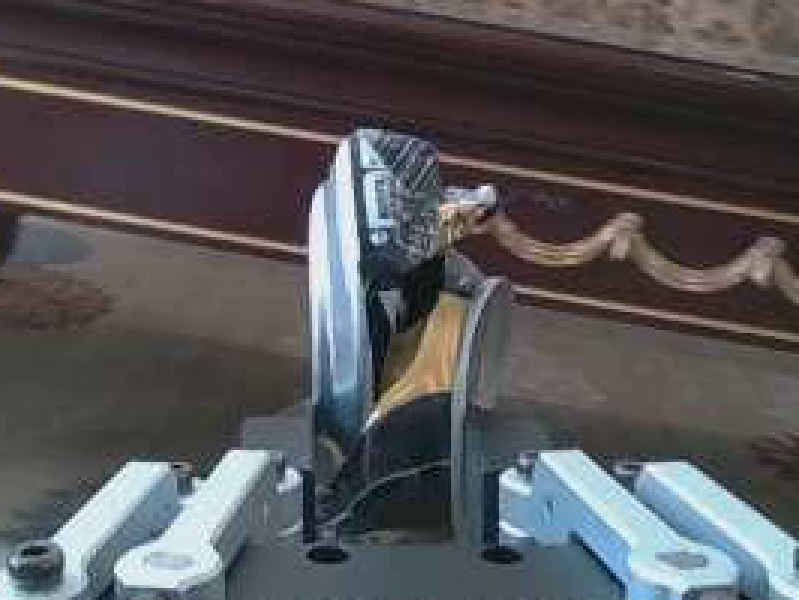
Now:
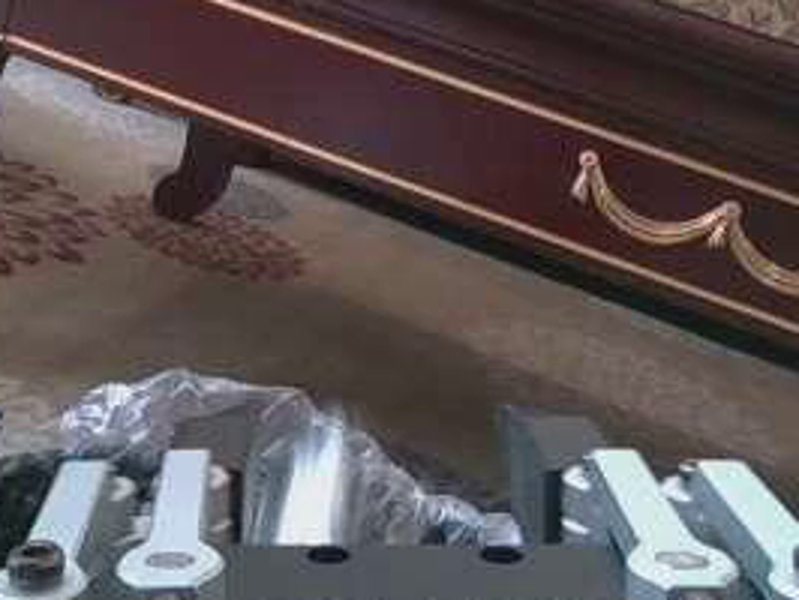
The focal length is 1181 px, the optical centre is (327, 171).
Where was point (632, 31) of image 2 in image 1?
[359, 40]
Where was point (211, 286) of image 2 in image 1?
[15, 346]
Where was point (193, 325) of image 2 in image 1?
out of view
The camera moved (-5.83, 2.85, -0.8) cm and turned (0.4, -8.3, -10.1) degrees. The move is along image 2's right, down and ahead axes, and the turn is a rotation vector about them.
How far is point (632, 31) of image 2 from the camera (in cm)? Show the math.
Match in image 1: (359, 40)
Lens distortion: small
Corrected for the turn = (359, 40) rotated by (-0.4, 8.3, 10.1) degrees = (553, 69)
Disparity in x = 553 - 632 = -79 px
Pixels from centre = 553 - 327 = 226 px
Depth = (focal length · move right - pixels from centre · move ahead) / disparity = (1181 · (-5.83) - 226 · (-0.8)) / (-79) = (-6885.23 - (-180.8)) / (-79) = -6704.43 / (-79) = 84.9 cm
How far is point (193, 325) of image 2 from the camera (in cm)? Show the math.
Match in image 1: out of view, so can't triangulate
Estimated depth ≈ 136.9 cm
